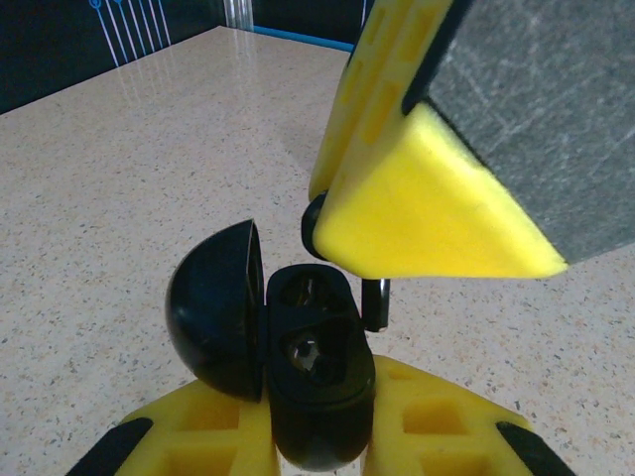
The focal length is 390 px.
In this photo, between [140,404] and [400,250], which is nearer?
[400,250]

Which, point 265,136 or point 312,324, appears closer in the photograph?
point 312,324

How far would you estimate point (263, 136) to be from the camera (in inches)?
17.24

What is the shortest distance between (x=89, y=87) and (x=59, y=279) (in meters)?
0.356

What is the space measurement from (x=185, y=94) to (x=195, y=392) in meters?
0.516

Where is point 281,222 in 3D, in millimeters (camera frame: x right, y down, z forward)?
(-31, -13, 333)

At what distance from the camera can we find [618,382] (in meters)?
0.234

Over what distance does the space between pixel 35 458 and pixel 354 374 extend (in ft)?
0.728

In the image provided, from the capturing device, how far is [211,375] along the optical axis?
6.3cm

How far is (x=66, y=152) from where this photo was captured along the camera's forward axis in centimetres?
40.8

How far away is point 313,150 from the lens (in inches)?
16.48

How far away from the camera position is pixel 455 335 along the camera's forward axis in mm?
256

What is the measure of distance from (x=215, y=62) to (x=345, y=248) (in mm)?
615

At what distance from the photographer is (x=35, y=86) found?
0.491 meters

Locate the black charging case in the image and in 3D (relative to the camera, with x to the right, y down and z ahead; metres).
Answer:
(313, 347), at (-0.001, 0.022, 0.078)

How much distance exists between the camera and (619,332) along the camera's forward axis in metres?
0.259

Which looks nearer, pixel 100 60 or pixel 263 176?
pixel 263 176

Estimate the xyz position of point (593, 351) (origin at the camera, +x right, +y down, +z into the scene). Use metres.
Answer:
(0.180, 0.074, 0.249)
